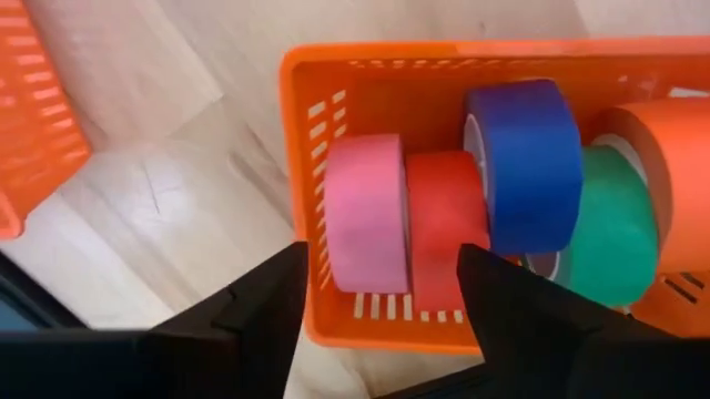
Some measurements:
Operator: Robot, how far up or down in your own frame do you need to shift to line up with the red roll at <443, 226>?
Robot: 1.0 centimeters up.
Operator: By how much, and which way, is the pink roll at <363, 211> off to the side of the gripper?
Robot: 0.8 centimeters left.
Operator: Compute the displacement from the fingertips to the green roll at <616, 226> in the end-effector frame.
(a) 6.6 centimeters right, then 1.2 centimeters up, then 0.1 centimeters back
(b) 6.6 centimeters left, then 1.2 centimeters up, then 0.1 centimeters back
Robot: a
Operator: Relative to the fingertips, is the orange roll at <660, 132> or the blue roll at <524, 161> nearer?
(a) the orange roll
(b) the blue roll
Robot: b
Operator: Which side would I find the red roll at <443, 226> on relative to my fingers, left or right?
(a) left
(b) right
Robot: b
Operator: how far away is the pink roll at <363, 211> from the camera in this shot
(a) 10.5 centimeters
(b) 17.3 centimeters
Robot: a
